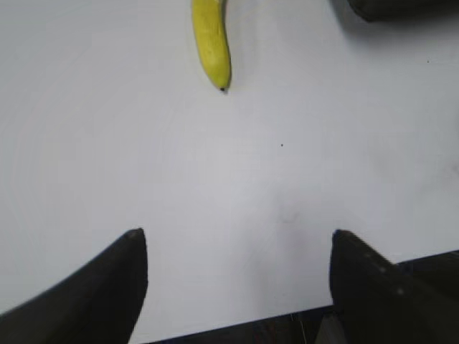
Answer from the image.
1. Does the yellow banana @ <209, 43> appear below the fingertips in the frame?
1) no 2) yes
1) no
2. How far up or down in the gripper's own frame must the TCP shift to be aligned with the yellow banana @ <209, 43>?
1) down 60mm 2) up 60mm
2) up 60mm
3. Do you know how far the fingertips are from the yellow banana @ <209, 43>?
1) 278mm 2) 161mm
1) 278mm
